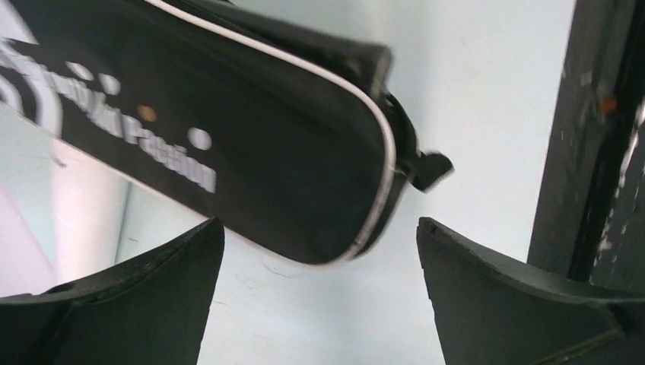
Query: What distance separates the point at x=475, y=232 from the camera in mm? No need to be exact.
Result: approx. 231 millimeters
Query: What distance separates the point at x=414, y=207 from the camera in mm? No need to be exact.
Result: approx. 241 millimeters
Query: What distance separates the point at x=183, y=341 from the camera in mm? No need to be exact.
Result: approx. 105 millimeters
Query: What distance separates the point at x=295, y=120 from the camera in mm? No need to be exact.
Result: approx. 143 millimeters
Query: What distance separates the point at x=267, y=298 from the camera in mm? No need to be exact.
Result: approx. 363 millimeters
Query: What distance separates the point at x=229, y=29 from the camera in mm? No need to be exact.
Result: approx. 136 millimeters
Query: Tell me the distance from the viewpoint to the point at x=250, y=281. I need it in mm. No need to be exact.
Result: approx. 363 millimeters
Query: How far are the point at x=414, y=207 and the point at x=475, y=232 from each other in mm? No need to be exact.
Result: approx. 46 millimeters
